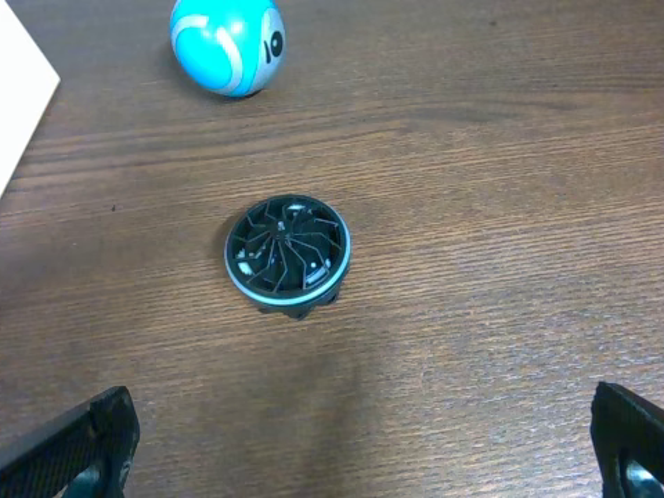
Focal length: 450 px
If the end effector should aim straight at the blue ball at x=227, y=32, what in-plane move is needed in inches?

2.4 in to the left / 3.0 in up.

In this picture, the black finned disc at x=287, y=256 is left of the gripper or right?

Left.

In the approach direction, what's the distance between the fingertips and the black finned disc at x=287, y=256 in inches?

Roughly 3.7 in.

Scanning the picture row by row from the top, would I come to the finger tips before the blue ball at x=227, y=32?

No.

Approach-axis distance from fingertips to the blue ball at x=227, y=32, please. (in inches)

Roughly 6.7 in.

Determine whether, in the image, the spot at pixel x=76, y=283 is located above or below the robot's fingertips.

Above.

